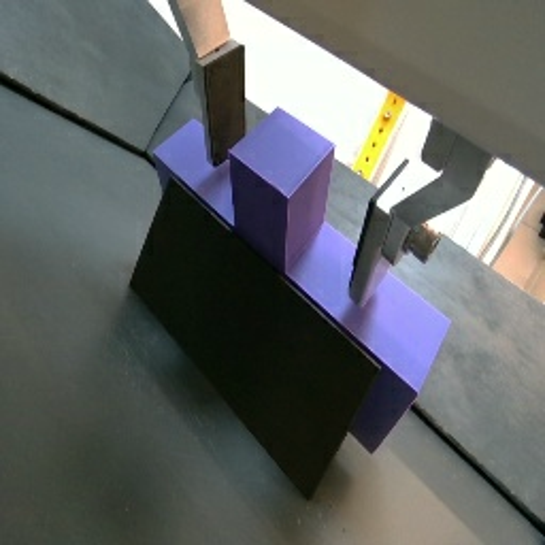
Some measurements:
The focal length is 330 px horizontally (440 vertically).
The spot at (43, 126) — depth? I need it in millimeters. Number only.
305

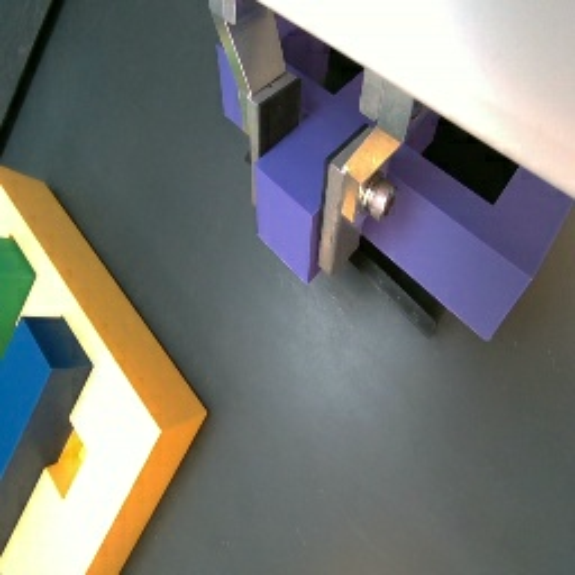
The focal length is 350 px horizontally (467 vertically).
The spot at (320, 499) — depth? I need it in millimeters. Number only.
221

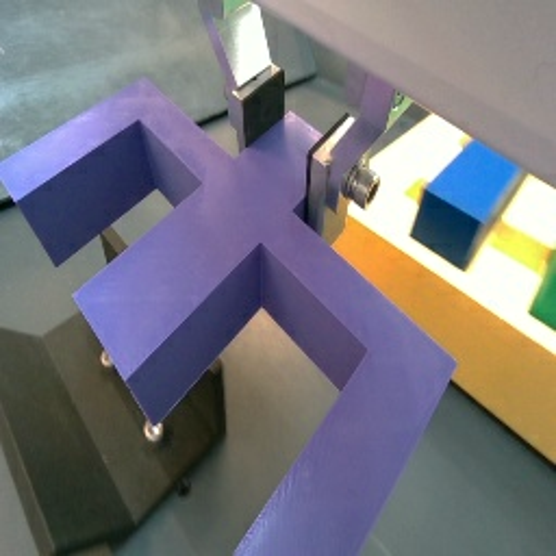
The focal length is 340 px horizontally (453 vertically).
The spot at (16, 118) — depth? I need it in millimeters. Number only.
315

